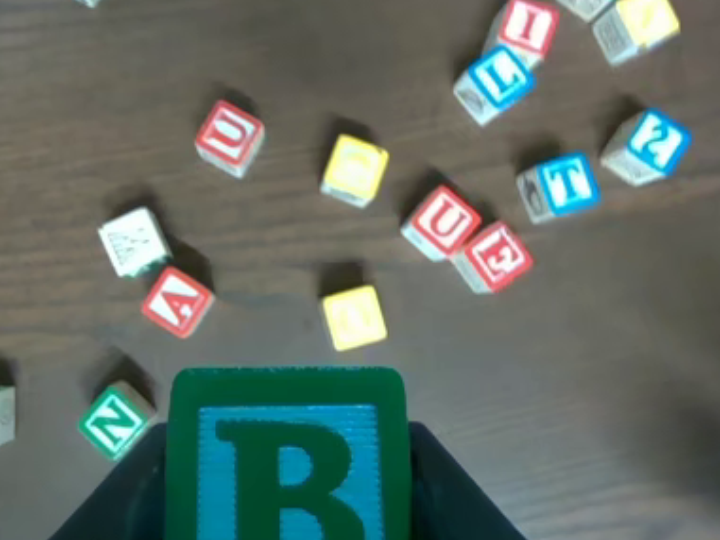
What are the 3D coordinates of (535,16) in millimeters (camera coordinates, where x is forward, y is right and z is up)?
(369, 102, 149)

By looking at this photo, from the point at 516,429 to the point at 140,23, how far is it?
339mm

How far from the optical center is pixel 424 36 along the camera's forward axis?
1.286 ft

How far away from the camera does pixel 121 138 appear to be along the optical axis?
360mm

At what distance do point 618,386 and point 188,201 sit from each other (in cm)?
28.2

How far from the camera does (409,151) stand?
38.5 cm

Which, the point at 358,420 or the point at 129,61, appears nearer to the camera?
the point at 358,420

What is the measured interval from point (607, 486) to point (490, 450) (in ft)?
0.24

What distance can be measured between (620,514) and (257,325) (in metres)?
0.24

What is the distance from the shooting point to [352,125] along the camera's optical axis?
1.251ft

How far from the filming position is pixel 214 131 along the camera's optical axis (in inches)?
13.32

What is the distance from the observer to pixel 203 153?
34.8 centimetres

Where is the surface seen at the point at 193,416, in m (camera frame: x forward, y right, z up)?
(0.077, -0.021, -0.019)

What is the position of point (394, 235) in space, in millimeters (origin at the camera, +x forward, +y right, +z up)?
(380, 19, 22)

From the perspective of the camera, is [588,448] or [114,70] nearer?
[114,70]

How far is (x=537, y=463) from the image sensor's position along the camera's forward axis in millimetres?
382

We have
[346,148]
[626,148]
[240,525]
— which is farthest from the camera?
[626,148]

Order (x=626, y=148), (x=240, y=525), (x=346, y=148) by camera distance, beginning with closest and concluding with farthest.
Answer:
(x=240, y=525) → (x=346, y=148) → (x=626, y=148)

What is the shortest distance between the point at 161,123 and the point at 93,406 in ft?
0.57

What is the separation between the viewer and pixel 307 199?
0.37m

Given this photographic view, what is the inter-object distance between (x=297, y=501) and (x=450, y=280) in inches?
12.33

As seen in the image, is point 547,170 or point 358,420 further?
point 547,170

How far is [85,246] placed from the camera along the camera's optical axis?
1.156ft
